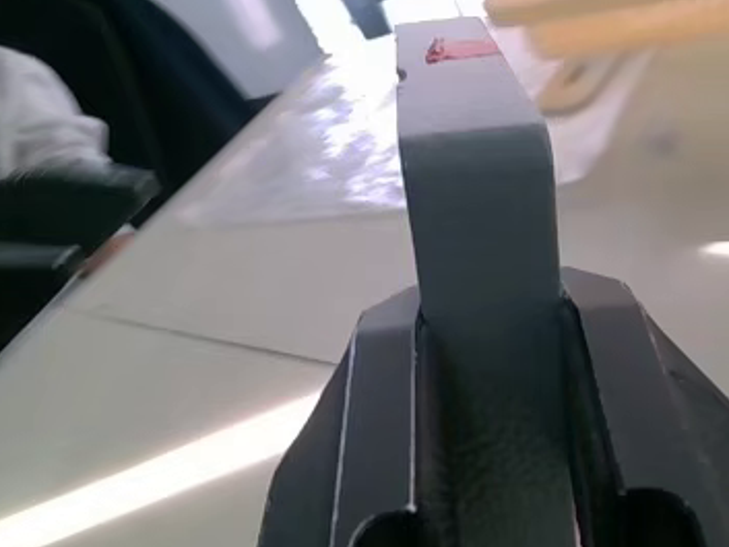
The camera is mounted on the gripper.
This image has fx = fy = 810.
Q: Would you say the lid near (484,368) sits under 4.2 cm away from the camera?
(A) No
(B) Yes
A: (A)
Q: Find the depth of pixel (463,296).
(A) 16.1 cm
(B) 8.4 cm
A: (B)
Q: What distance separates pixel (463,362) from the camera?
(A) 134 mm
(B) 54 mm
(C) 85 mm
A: (C)
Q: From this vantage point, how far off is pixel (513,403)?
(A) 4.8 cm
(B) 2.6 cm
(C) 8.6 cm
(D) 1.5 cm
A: (C)
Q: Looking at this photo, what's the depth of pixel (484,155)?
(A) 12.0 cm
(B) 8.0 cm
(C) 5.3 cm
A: (B)
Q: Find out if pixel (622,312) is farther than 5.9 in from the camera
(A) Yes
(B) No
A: (B)
